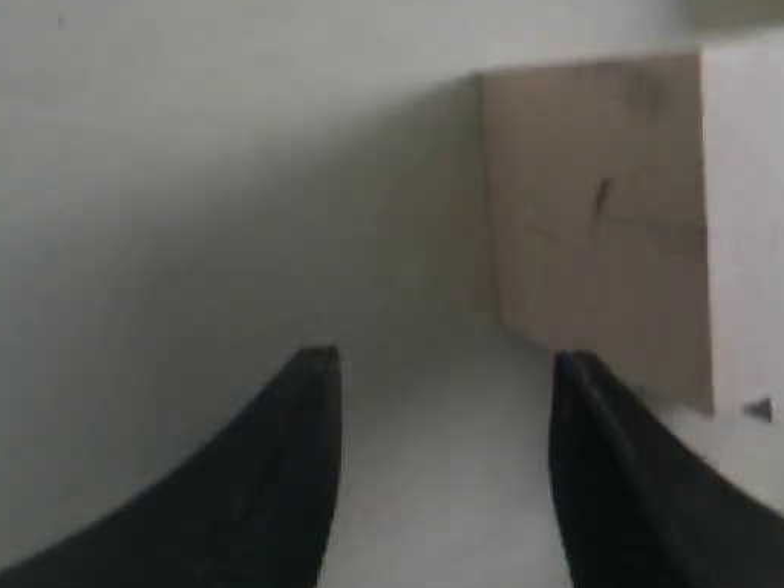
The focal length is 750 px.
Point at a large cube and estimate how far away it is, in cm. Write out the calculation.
Position in the image: (711, 212)
Opposite edges: (700, 50), (735, 408)
Apparent span = √((735 - 700)² + (408 - 50)²) = 360 px
Physical span ≈ 7.4 cm
Distance = focal length × physical span / apparent span = 750 × 7.4 / 360 = 15.4 cm
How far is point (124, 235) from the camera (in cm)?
17.3
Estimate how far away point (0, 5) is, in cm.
15.8
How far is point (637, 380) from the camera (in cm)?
17.3
